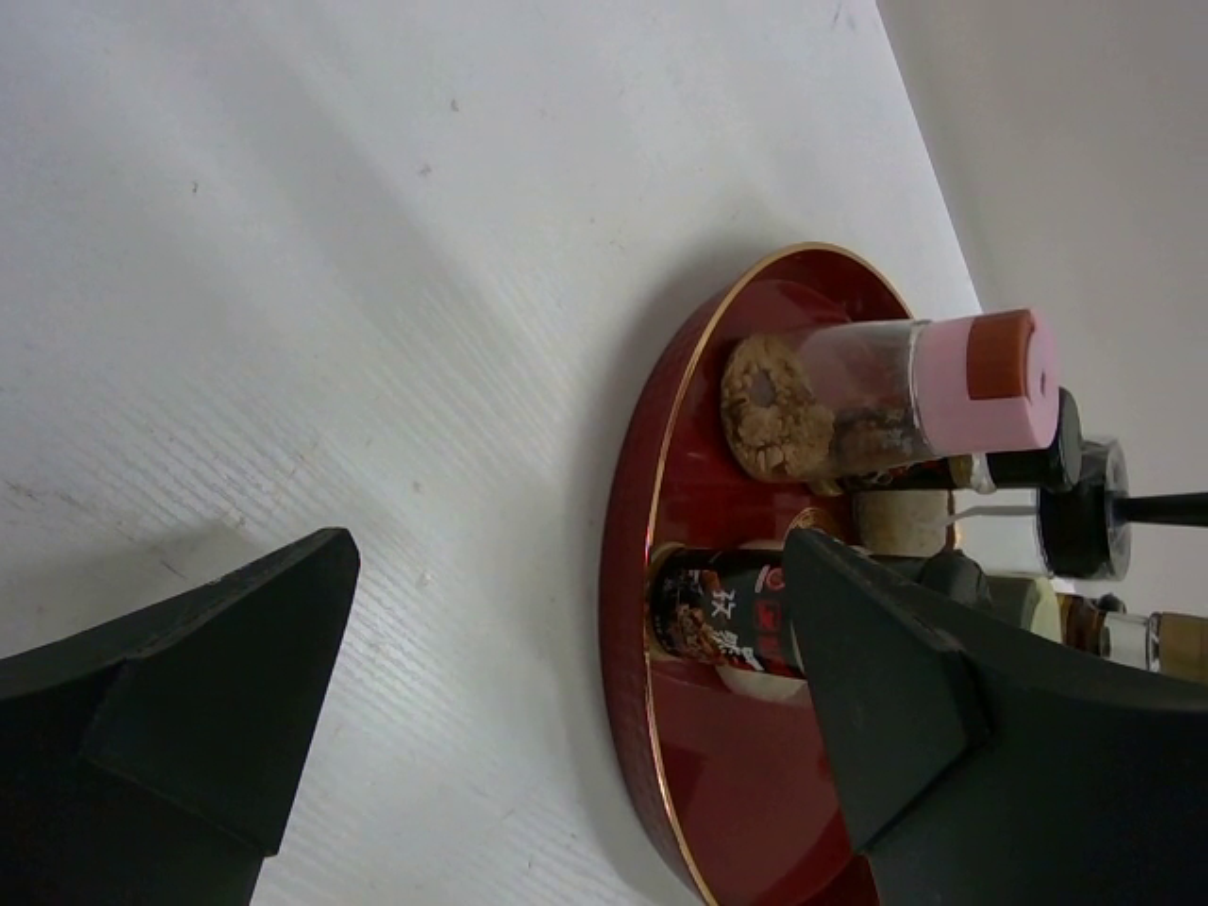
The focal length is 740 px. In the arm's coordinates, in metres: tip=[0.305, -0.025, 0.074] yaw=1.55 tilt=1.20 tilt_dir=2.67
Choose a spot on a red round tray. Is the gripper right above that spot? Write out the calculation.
Red round tray: at (727, 774)
Going straight down, the gripper lands at: (396, 546)
Error right in the image ≈ 0.148 m
Error up in the image ≈ -0.089 m
Image right, in the arm's axes = (cos(yaw), sin(yaw)) = (cos(1.55), sin(1.55)) = (0.021, 1.000)
Image up, in the arm's axes = (-sin(yaw), cos(yaw)) = (-1.000, 0.021)
Move = error right × image right + error up × image up = 0.148 × (0.021, 1.000) + (-0.089) × (-1.000, 0.021) = (0.092, 0.146) m
Goal = tip + move = (0.305, -0.025) + (0.092, 0.146) = (0.397, 0.121) m
Length of the move = √(0.092² + 0.146²) = 0.173 m
Lined up (within 0.02 m)? 0.173 ≥ 0.02, so no
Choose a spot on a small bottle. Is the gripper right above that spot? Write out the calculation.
Small bottle: at (840, 401)
Going straight down, the gripper lands at: (396, 546)
Error right in the image ≈ 0.146 m
Error up in the image ≈ 0.051 m
Image right, in the arm's axes = (cos(yaw), sin(yaw)) = (cos(1.55), sin(1.55)) = (0.021, 1.000)
Image up, in the arm's axes = (-sin(yaw), cos(yaw)) = (-1.000, 0.021)
Move = error right × image right + error up × image up = 0.146 × (0.021, 1.000) + 0.051 × (-1.000, 0.021) = (-0.048, 0.147) m
Goal = tip + move = (0.305, -0.025) + (-0.048, 0.147) = (0.257, 0.122) m
Length of the move = √((-0.048)² + 0.147²) = 0.155 m
Lined up (within 0.02 m)? 0.155 ≥ 0.02, so no
